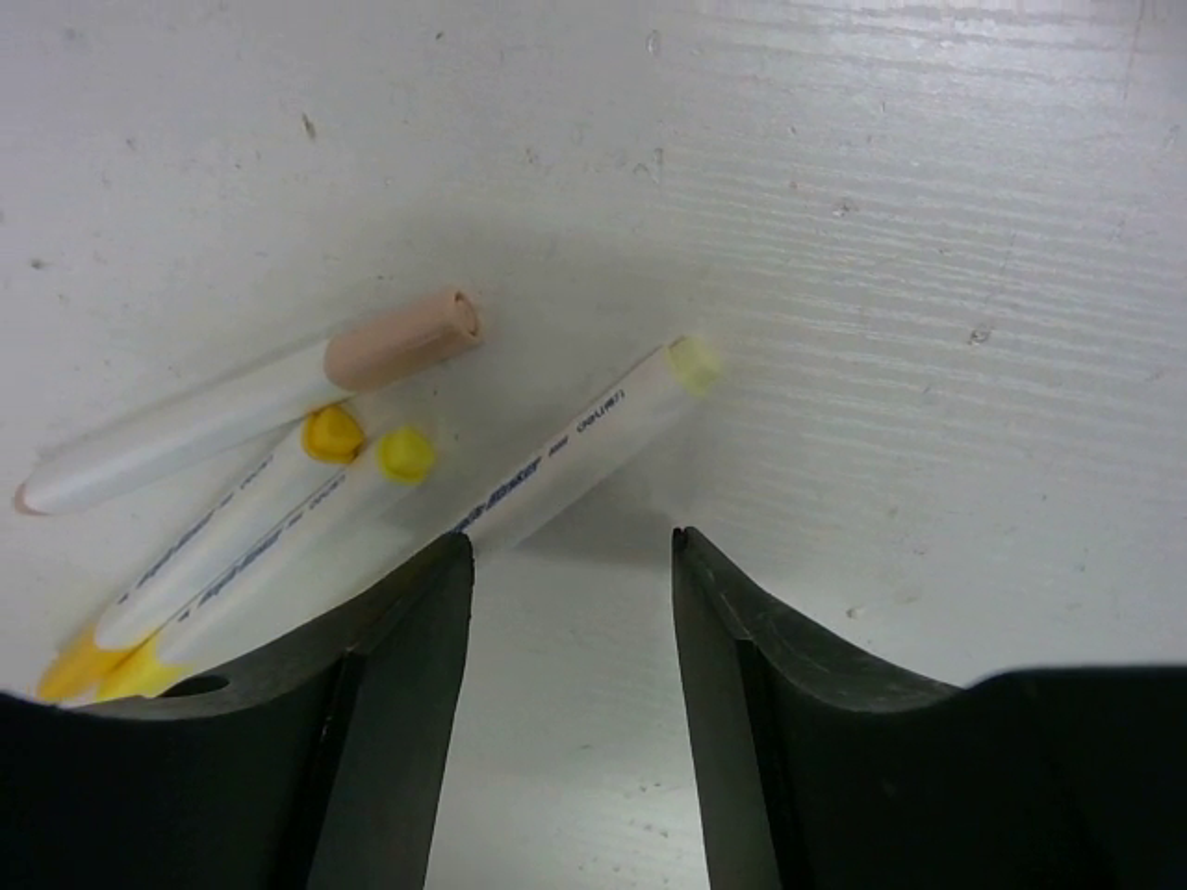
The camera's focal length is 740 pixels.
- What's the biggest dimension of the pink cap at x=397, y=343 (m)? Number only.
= 0.033
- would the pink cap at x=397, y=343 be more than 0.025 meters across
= nope
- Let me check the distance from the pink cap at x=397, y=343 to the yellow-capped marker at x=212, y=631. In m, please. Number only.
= 0.099
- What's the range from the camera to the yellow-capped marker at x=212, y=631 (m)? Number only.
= 0.184
